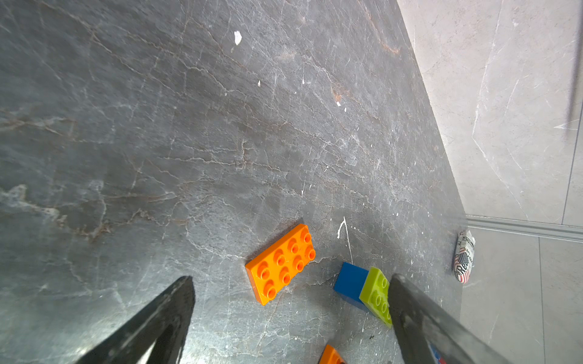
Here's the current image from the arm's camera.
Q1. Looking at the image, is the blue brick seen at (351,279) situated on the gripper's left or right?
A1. The answer is right.

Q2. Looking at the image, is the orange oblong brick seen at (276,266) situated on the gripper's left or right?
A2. The answer is left.

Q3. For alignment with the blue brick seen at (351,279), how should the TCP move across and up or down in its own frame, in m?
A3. The in-plane displacement from the gripper axis to the blue brick seen at (351,279) amounts to 0.066 m to the right and 0.109 m down.

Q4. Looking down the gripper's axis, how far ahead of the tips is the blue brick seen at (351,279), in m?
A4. The blue brick seen at (351,279) is 0.087 m ahead.

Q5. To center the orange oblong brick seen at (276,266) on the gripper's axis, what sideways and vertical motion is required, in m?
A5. The alignment correction needed for the orange oblong brick seen at (276,266) in the tool frame is 0.011 m to the left and 0.048 m down.

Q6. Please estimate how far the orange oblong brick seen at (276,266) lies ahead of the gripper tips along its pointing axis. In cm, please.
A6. Approx. 5.3 cm.

